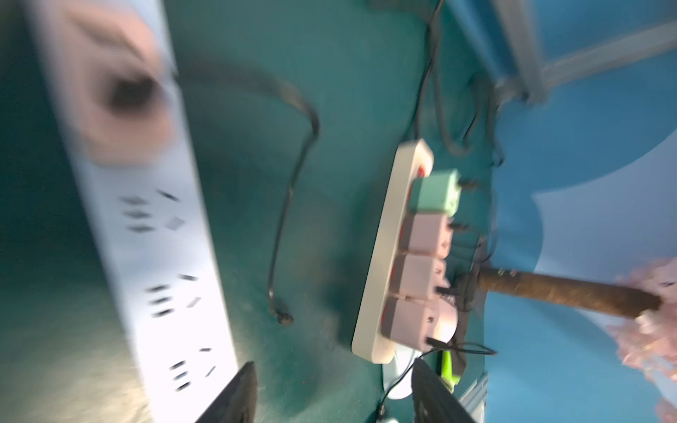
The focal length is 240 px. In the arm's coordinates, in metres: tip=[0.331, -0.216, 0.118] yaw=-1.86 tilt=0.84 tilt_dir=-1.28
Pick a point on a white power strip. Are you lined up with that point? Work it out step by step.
White power strip: at (144, 207)
Going straight down, the gripper lands at: (233, 299)
Error right in the picture: about -0.052 m
Error up in the picture: about 0.060 m
Picture right, in the arm's axes = (cos(yaw), sin(yaw)) = (cos(-1.86), sin(-1.86)) = (-0.285, -0.958)
Picture up, in the arm's axes = (-sin(yaw), cos(yaw)) = (0.958, -0.285)
Move = error right * picture right + error up * picture up = -0.052 * (-0.285, -0.958) + 0.060 * (0.958, -0.285) = (0.072, 0.033) m
Goal = tip + move = (0.331, -0.216) + (0.072, 0.033) = (0.403, -0.183) m
Distance to move = sqrt(0.072^2 + 0.033^2) = 0.079 m
Lined up (within 0.02 m)? 0.079 >= 0.02, so no
